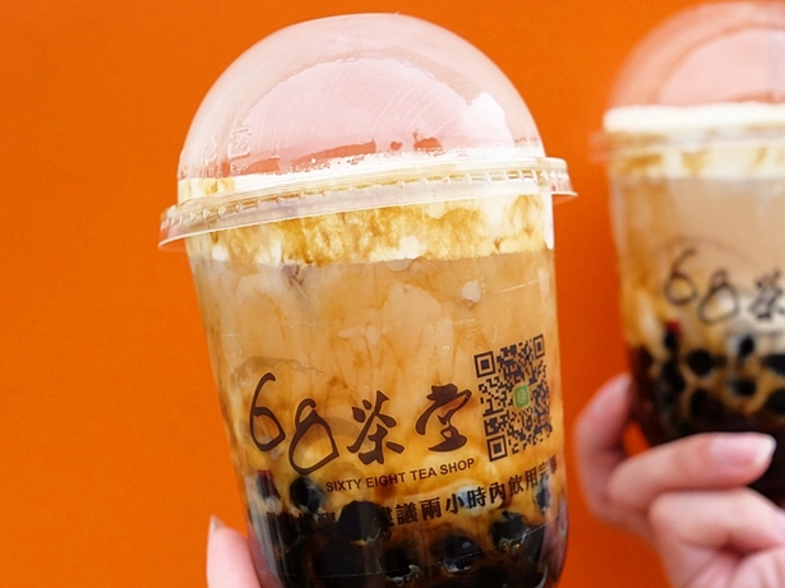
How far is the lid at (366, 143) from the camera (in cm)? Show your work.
Edge pixels: (164, 215), (566, 163)
True size ~ 9.9 cm
Size in pixels = sqrt((566 - 164)**2 + (215 - 163)**2) = 405 px
Focal length ~ 1050 px
Distance from the camera = focal length * true size / size in pixels = 1050 * 9.9 / 405 = 25.7 cm
